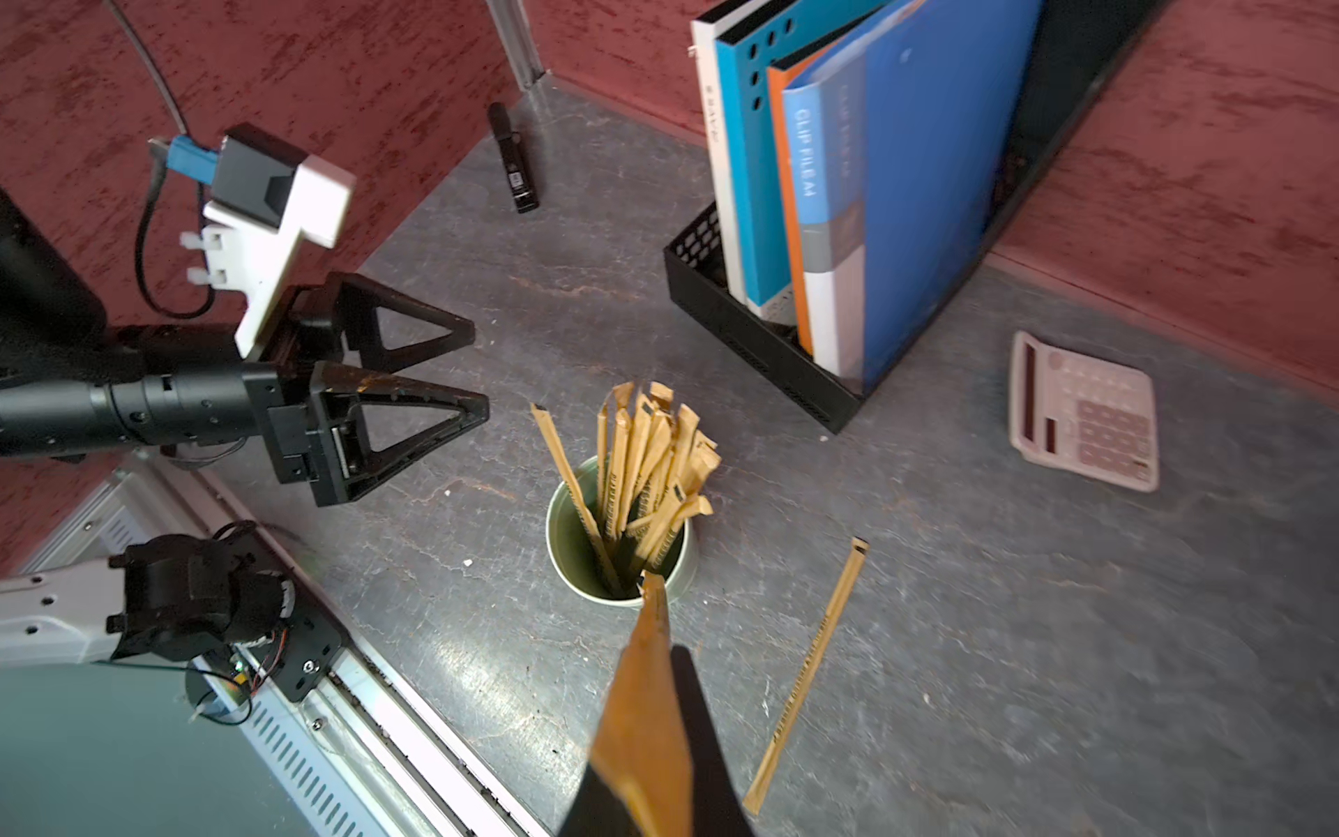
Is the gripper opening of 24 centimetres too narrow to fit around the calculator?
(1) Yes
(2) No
2
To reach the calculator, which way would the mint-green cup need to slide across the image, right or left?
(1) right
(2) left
1
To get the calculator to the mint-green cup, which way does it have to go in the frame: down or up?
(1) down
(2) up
1
